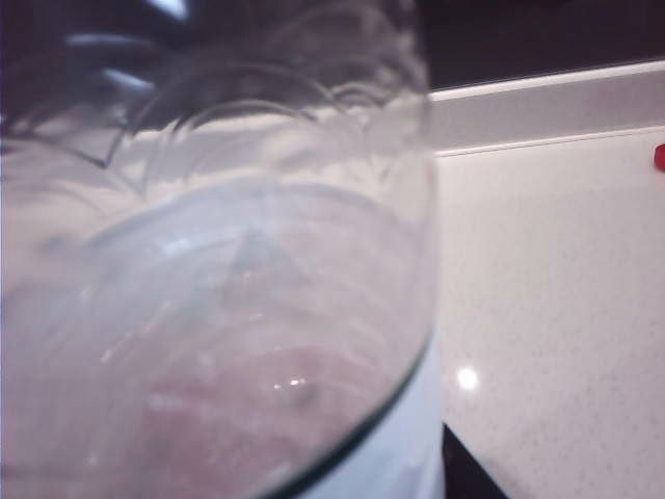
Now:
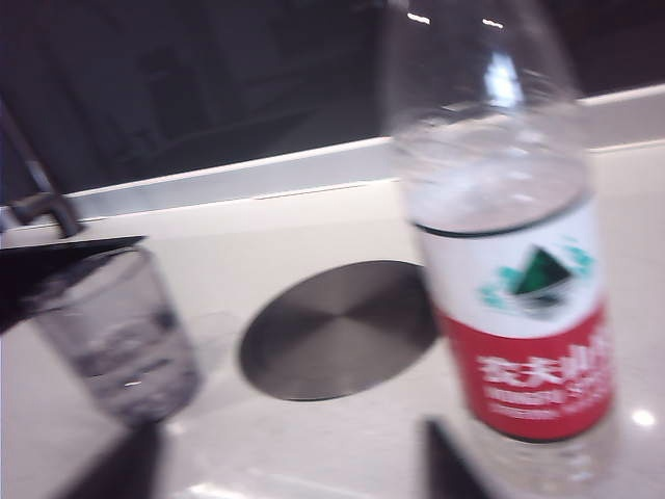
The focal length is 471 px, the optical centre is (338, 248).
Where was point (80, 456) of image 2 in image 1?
out of view
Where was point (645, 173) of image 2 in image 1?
[477, 184]
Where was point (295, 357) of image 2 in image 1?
out of view
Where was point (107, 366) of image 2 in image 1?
out of view
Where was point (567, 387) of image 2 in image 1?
out of view
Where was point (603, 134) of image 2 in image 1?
[432, 137]
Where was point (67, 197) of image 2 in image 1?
out of view
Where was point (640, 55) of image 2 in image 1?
[470, 48]
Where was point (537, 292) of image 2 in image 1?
out of view
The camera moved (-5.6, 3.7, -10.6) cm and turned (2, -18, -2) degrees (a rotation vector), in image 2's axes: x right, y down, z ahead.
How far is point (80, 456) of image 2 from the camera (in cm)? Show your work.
In image 1: out of view, so can't triangulate
Depth ≈ 30.7 cm
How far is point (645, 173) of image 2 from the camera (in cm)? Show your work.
In image 1: (477, 184)
Lens distortion: small
Without the rotation = (477, 184) rotated by (-2, 18, 2) degrees = (662, 200)
Parallax in y = 200 − 173 = 27 px
Pixels from centre = 200 − 248 = -48 px
Depth = (focal length × move down − pixels from centre × move ahead) / parallax = (471 × 3.7 − (-48) × (-10.6)) / 27 = (1742.7 − 508.8) / 27 = 1233.9 / 27 = 45.7 cm
